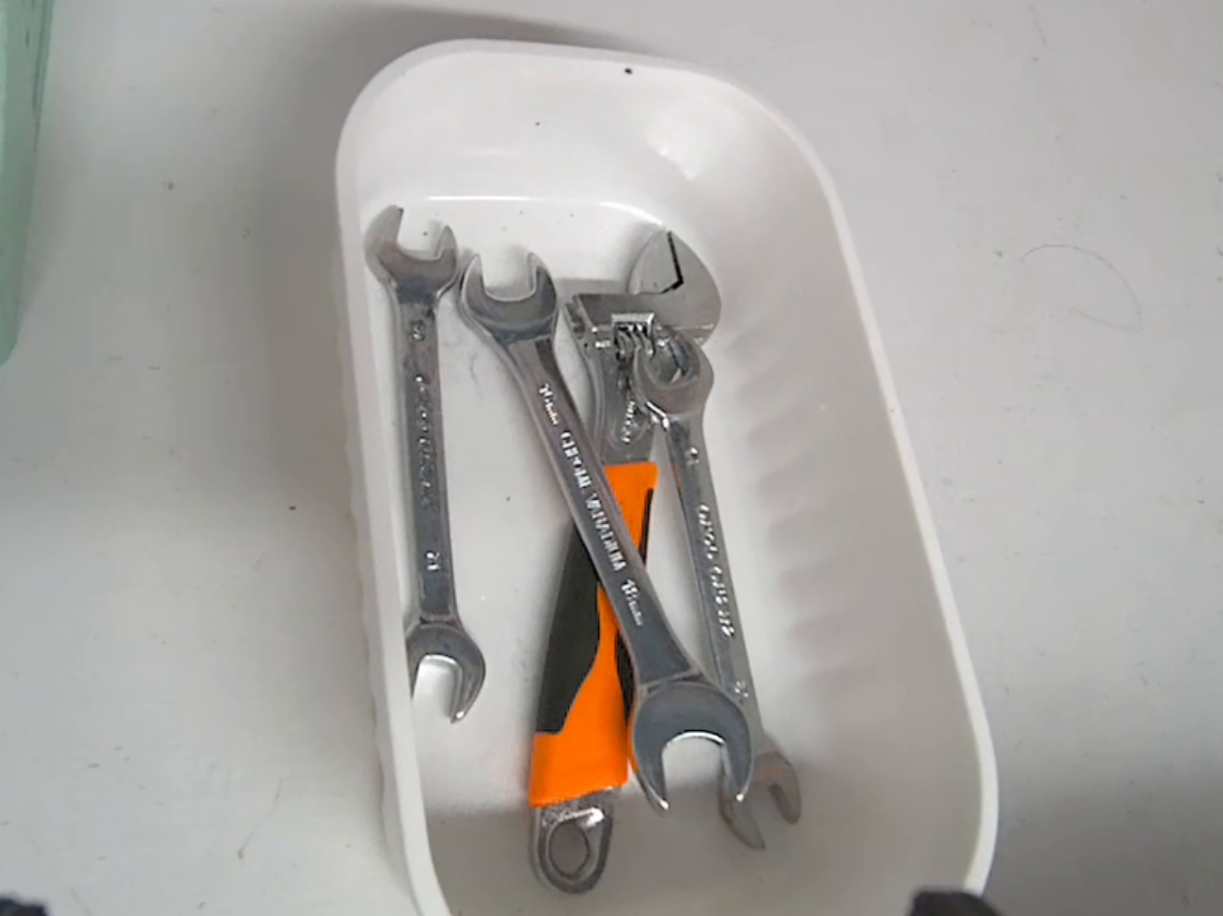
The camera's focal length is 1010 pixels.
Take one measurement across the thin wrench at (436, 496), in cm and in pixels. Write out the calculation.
True span ≈ 14.2 cm
Edge pixels: (412, 252), (459, 720)
Span in the image = √((459 − 412)² + (720 − 252)²) = 470 px
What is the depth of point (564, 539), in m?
0.330
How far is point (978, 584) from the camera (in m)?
0.380
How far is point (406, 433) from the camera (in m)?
0.324
